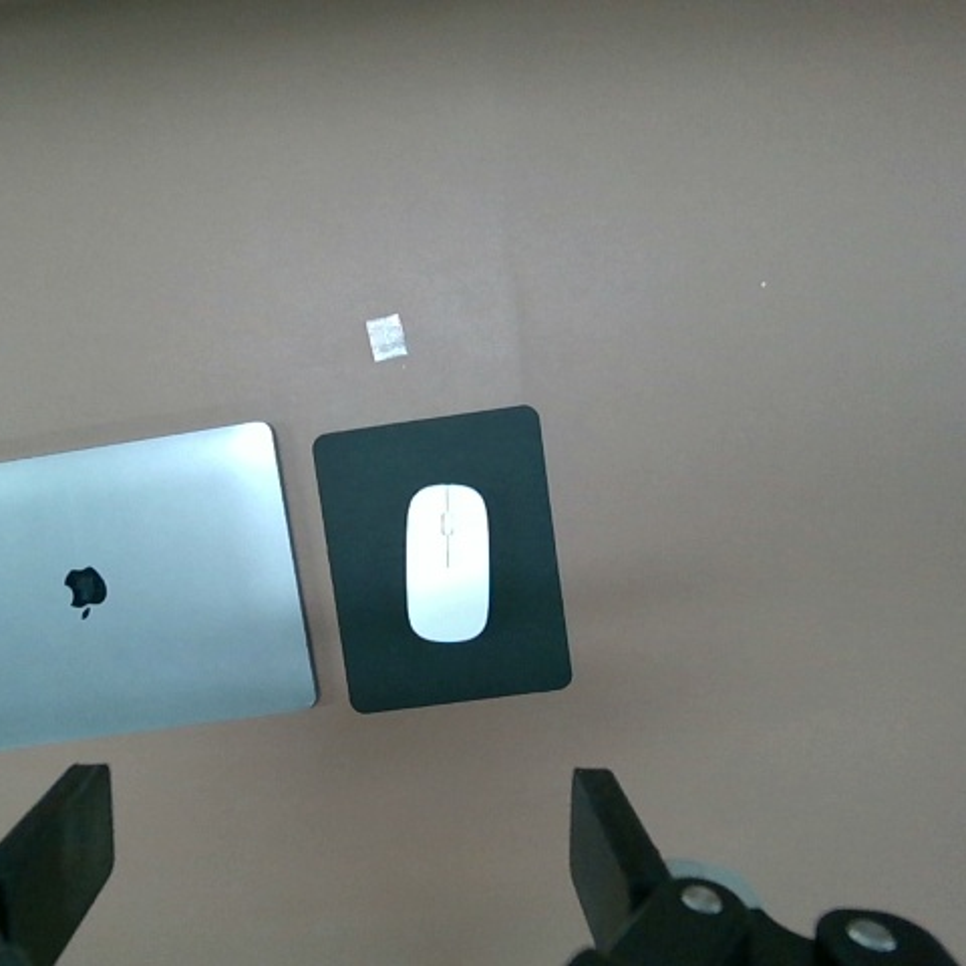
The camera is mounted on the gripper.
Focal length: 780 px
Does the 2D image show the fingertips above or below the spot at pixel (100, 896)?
Above
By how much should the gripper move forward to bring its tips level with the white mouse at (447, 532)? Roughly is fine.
Around 38 cm
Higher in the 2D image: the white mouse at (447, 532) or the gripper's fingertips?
The white mouse at (447, 532)
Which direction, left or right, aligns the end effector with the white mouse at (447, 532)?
Right
